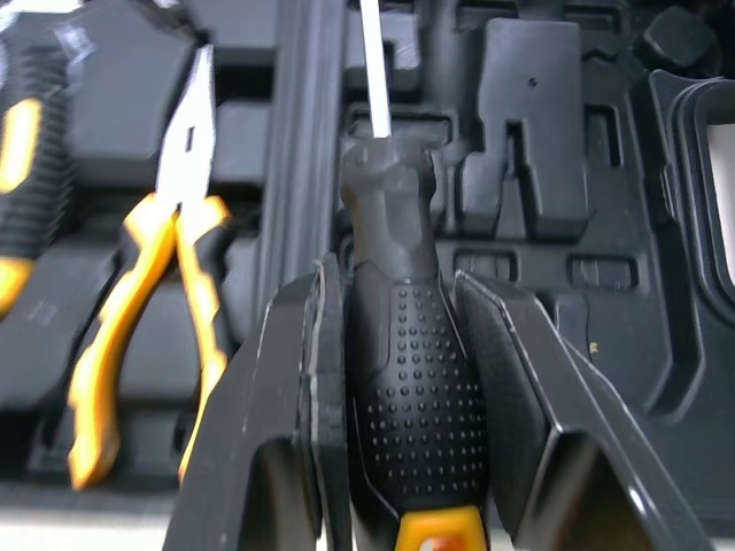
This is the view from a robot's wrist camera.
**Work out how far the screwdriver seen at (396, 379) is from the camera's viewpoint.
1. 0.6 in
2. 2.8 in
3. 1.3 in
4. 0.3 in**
2.

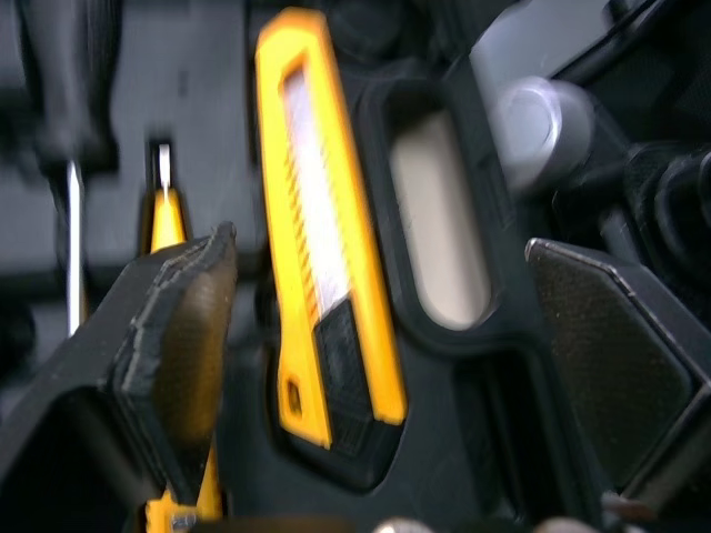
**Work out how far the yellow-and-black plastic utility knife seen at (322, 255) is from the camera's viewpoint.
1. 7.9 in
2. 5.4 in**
2.

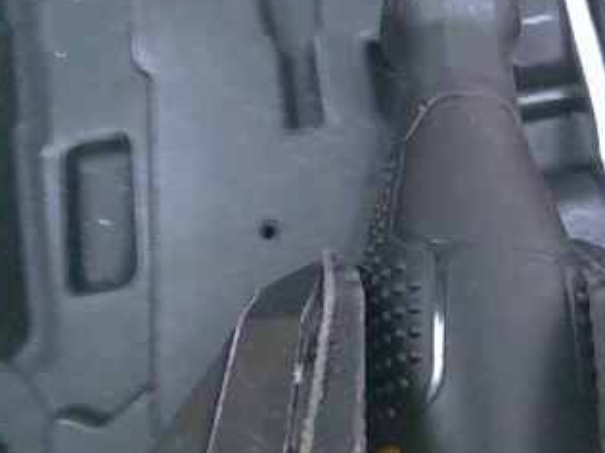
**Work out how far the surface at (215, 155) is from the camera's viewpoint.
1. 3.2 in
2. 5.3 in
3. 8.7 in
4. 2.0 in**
2.

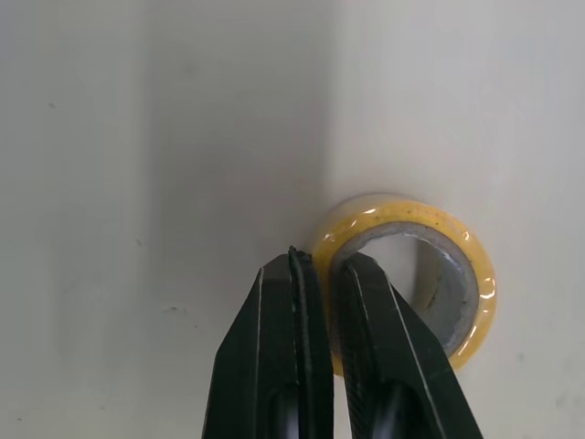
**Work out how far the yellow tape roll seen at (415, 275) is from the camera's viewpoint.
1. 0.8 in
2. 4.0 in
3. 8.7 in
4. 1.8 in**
2.

